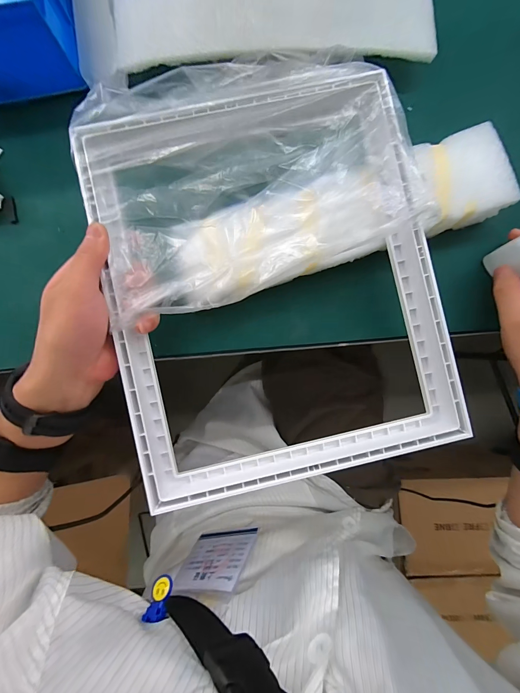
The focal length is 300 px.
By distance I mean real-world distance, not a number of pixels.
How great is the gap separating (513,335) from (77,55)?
0.519 meters

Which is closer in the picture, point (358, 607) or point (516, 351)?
point (358, 607)

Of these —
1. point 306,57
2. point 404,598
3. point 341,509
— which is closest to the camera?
point 306,57

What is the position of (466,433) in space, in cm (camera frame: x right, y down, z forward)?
(17.5, 7.4, 25.1)

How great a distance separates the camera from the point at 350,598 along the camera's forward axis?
24.6 centimetres

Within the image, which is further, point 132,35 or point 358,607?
point 132,35

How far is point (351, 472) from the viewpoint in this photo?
42.6cm

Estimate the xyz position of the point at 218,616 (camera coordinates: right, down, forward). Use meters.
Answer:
(-0.034, 0.217, 0.240)

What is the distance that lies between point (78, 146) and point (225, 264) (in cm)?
15.9

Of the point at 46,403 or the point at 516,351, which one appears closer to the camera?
the point at 46,403

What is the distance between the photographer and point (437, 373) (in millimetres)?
270

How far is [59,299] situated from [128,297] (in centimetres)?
4.6

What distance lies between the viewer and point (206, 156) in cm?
25.6

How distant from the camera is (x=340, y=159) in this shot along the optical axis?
0.870 ft

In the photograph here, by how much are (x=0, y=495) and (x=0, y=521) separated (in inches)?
1.30

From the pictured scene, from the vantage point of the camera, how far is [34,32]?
0.279 m

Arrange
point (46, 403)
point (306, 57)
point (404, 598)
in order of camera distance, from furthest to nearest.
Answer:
point (404, 598) > point (306, 57) > point (46, 403)

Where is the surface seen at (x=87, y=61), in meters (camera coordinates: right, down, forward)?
(-0.184, -0.304, 0.317)

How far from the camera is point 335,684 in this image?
7.41 inches

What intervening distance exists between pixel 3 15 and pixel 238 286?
321 mm

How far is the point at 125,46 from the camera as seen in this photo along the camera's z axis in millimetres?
307

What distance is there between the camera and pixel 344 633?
0.221 meters

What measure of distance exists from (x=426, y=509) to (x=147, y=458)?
751mm
